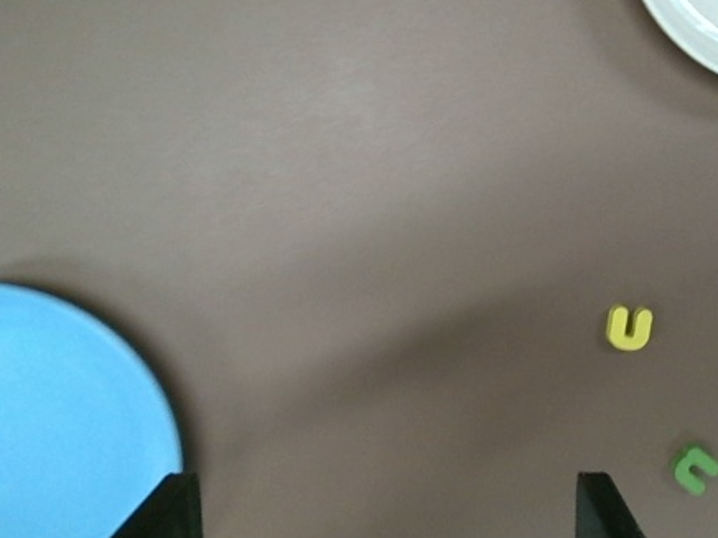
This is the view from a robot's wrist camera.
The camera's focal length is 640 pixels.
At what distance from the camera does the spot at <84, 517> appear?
approximately 38.0 cm
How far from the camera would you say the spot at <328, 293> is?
approximately 36.0 cm
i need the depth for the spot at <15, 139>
approximately 35.5 cm
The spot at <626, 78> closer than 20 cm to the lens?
nope
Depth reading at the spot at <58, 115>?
approximately 35.2 cm
